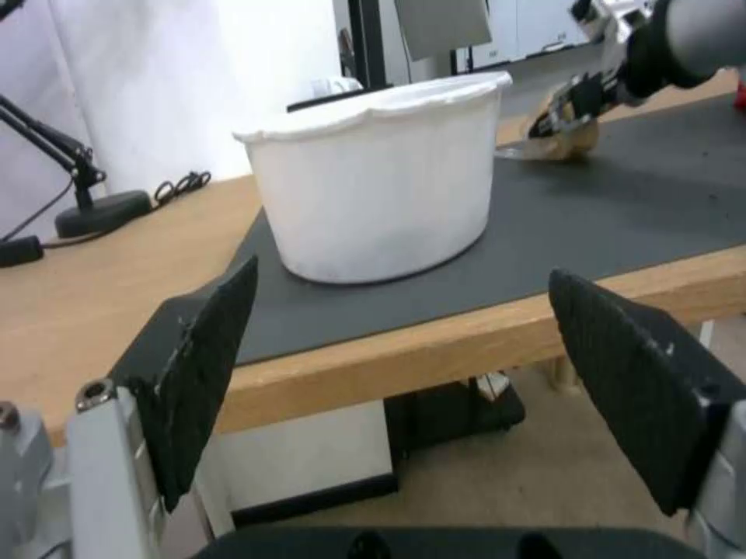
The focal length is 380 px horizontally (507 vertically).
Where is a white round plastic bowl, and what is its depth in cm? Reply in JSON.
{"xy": [374, 181], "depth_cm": 26.6}
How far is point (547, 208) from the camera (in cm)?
37.8
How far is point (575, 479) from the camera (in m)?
1.060
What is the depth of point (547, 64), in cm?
295.6
